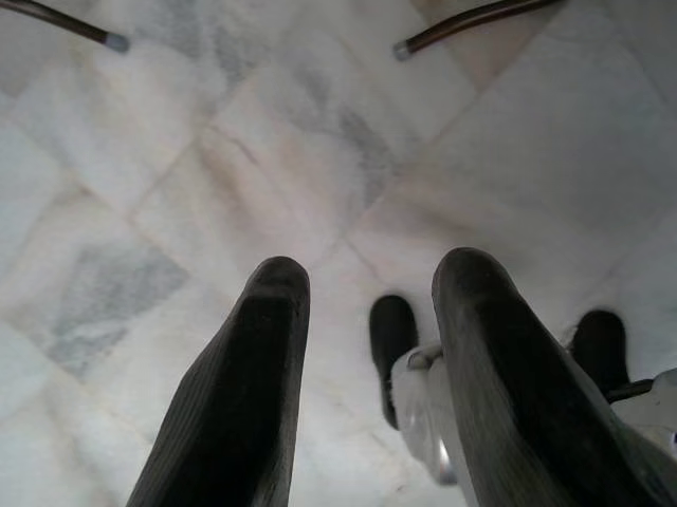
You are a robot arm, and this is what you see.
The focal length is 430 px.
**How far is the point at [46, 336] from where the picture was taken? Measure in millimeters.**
Somewhere near 676 millimeters.

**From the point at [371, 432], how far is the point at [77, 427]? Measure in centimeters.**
It's about 46.1 centimeters.

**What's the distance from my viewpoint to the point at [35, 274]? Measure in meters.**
Roughly 0.678 meters from the viewpoint.

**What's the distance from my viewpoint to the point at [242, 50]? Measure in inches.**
Roughly 26.0 inches.

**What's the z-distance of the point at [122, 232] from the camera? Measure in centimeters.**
The point at [122, 232] sits about 67.0 centimeters away.

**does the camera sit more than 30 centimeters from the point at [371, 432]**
yes

